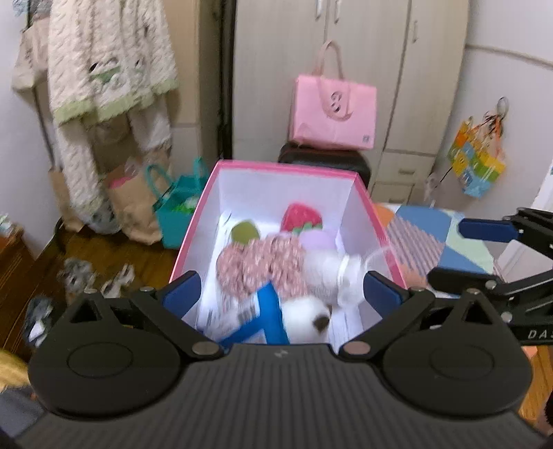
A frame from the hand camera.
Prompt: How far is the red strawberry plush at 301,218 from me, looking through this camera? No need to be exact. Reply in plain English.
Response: The distance from the camera to the red strawberry plush at 301,218 comes out to 37 centimeters.

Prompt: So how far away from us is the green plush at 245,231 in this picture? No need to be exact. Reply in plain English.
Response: The estimated depth of the green plush at 245,231 from the camera is 35 centimeters.

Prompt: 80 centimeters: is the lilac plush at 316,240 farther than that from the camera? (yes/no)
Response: no

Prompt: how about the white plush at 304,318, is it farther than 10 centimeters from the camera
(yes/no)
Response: yes

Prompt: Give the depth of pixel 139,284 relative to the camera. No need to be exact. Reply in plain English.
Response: Looking through the camera, pixel 139,284 is about 100 centimeters away.

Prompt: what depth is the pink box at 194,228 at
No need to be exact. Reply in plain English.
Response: The pink box at 194,228 lies at roughly 25 centimeters from the camera.

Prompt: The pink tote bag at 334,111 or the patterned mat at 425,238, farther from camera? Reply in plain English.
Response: From the camera's viewpoint, the farther of the pink tote bag at 334,111 and the patterned mat at 425,238 is the pink tote bag.

